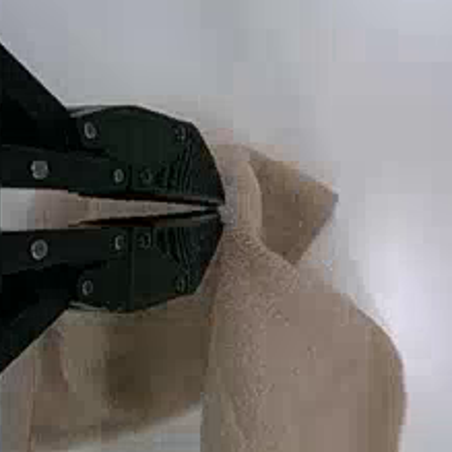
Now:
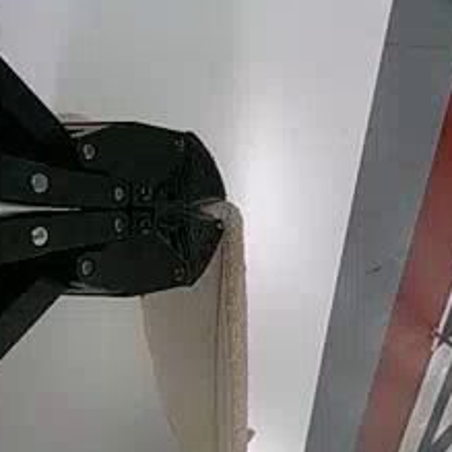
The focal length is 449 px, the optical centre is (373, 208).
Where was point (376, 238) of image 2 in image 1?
out of view
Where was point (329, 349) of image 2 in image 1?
out of view
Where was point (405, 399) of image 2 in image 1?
out of view
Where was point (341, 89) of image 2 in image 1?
out of view
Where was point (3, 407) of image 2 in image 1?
out of view
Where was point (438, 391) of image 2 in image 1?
out of view
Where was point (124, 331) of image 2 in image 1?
out of view
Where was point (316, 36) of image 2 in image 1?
out of view
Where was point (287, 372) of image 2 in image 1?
out of view
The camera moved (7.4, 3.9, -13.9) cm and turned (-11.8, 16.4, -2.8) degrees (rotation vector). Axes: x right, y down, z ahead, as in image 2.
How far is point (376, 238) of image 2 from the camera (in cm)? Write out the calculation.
Match in image 1: out of view, so can't triangulate
Estimated depth ≈ 244.0 cm
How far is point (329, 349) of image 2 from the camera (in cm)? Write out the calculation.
Match in image 1: out of view, so can't triangulate
Estimated depth ≈ 260.1 cm
